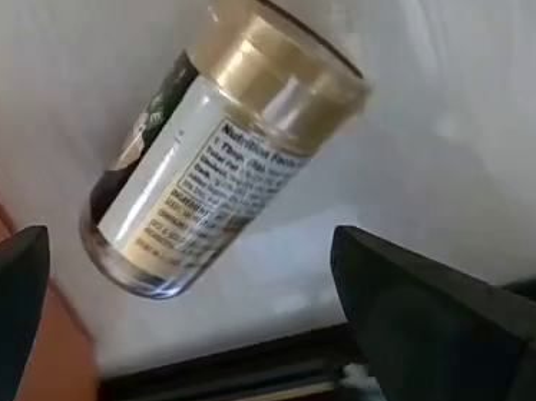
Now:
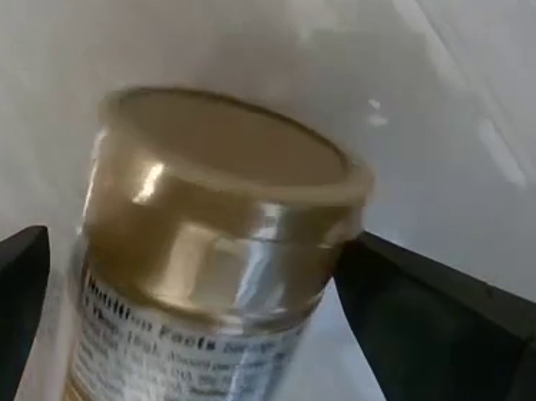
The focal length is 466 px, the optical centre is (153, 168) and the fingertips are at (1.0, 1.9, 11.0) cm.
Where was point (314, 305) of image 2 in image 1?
[313, 152]
